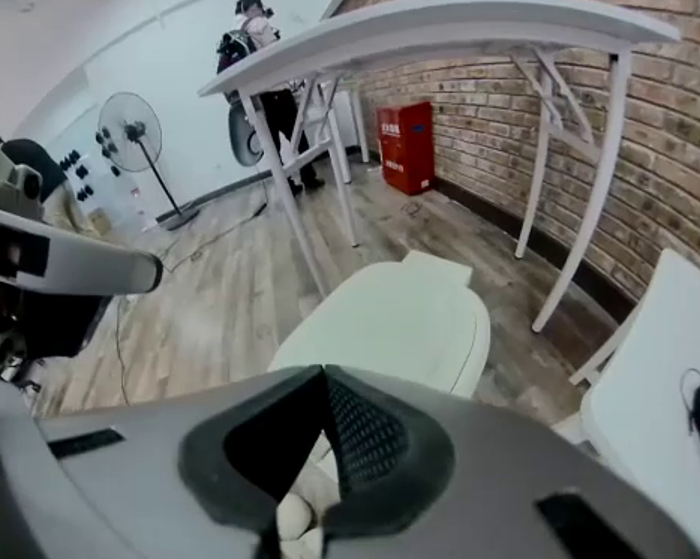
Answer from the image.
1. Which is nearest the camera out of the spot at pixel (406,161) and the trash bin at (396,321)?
the trash bin at (396,321)
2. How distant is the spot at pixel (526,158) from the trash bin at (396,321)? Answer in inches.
35.3 inches
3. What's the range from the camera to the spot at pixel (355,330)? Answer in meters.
0.281 meters
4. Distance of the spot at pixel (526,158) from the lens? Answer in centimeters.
67.5 centimeters
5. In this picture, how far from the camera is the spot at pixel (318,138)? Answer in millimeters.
659 millimeters
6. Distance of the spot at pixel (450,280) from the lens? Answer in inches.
12.1 inches
